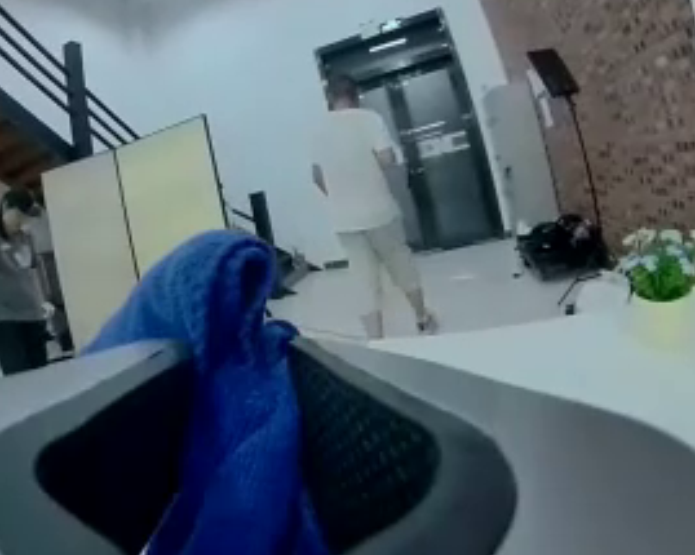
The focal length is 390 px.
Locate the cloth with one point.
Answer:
(226,458)

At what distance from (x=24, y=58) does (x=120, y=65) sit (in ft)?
7.962

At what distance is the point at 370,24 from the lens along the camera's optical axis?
4806 mm

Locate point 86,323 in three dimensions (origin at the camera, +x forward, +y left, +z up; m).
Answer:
(2.952, 2.175, -0.524)

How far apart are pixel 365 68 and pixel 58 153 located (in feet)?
13.844

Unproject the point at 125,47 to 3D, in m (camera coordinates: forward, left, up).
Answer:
(4.842, 3.554, 3.630)

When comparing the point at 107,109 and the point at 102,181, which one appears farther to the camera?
the point at 107,109

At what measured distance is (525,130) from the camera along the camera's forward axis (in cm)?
409.6

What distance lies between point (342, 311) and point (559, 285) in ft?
6.271

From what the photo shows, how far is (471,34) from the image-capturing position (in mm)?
4664

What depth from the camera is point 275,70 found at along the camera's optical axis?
5194mm

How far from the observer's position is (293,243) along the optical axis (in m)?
5.866

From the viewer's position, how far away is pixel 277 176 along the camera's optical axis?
5.636 meters

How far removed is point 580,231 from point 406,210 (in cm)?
261.7

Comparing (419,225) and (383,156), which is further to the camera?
(419,225)

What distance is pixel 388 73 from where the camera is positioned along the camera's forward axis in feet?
16.578

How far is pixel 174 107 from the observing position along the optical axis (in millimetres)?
5517
